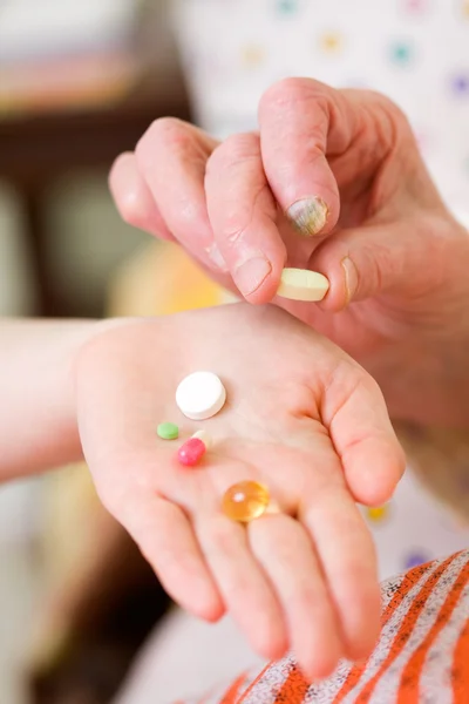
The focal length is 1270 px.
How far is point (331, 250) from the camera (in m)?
0.378
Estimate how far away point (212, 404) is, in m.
0.339
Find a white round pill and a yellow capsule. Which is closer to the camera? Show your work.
White round pill: at (201, 396), depth: about 34.1 cm
Yellow capsule: at (245, 501), depth: about 30.8 cm
Comparison: 30.8 < 34.1
Closer to the camera: yellow capsule
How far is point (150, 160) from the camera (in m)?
0.405
